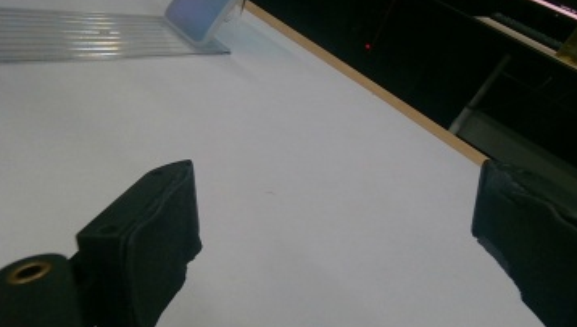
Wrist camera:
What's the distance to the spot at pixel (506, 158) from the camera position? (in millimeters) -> 1586 millimeters
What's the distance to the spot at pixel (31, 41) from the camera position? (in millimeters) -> 299 millimeters
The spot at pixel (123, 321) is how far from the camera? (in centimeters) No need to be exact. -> 7 centimeters
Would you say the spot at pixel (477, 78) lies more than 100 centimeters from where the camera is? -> yes
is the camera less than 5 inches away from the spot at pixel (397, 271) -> no
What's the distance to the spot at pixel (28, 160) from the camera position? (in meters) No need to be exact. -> 0.21 meters
